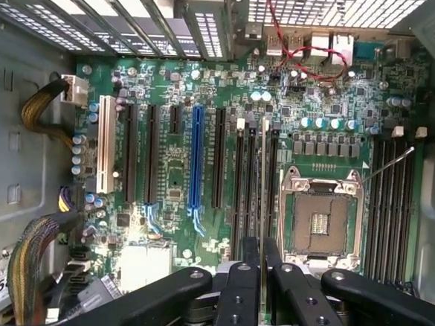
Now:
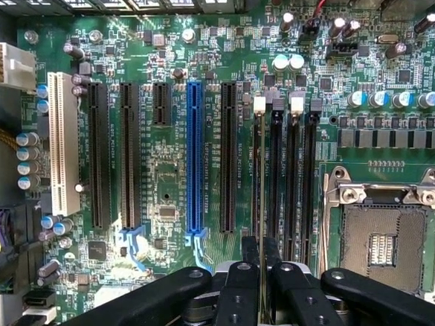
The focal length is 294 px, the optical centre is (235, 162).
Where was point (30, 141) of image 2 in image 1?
[81, 140]
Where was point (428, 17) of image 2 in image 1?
[349, 73]
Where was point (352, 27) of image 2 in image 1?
[302, 77]
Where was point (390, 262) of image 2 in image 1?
[325, 232]
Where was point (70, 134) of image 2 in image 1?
[111, 137]
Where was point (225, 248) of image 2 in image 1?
[214, 221]
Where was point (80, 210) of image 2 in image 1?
[113, 191]
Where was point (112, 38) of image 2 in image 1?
[143, 73]
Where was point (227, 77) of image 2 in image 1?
[220, 103]
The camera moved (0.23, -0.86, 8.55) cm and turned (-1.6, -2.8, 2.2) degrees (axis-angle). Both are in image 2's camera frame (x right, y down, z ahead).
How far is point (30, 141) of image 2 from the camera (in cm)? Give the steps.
Same point in image 1: (81, 140)
Lens distortion: small
With the camera's turn undone = (81, 140) rotated by (1.6, 2.8, -2.2) degrees = (98, 138)
Parallax in x = 98 - 30 = 68 px
Pixels from centre = 98 - 235 = -137 px
Depth = (focal length * move right - pixels from centre * move ahead) / parallax = (294 * 0.23 - (-137) * 8.55) / 68 = (67.62 - (-1171.35)) / 68 = 1238.97 / 68 = 18.2 cm
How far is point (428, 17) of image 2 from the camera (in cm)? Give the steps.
Same point in image 1: (349, 73)
Lens distortion: small
With the camera's turn undone = (349, 73) rotated by (1.6, 2.8, -2.2) degrees = (363, 57)
Parallax in x = 363 - 428 = -65 px
Pixels from centre = 363 - 235 = 128 px
Depth = (focal length * move right - pixels from centre * move ahead) / parallax = (294 * 0.23 - 128 * 8.55) / (-65) = (67.62 - 1094.4) / (-65) = -1026.78 / (-65) = 15.8 cm
